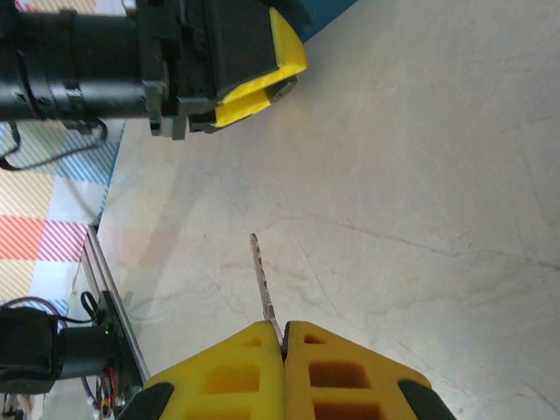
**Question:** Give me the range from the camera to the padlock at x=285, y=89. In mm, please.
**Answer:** 236 mm

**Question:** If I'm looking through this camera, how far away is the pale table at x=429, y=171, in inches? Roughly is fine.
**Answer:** 7 in

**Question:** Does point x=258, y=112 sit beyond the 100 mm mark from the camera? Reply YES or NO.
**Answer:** YES

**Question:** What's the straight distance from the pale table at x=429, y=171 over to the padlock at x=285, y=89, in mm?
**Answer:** 111 mm

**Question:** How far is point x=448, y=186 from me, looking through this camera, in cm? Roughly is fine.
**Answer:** 17 cm

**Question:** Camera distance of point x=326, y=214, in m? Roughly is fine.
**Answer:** 0.22 m

